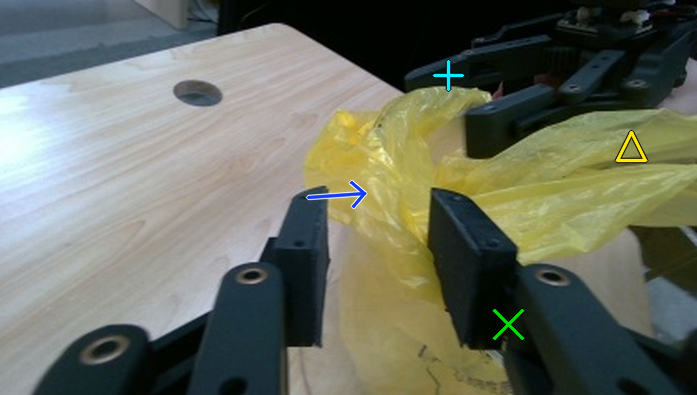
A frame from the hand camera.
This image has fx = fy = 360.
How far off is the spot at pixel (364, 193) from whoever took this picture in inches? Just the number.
4.6
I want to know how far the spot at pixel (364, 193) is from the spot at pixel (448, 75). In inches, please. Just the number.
4.7
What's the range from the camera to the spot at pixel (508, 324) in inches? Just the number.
2.9
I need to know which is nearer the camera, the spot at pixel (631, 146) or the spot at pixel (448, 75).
spot at pixel (631, 146)
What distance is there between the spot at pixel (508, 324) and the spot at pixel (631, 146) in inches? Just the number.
3.7
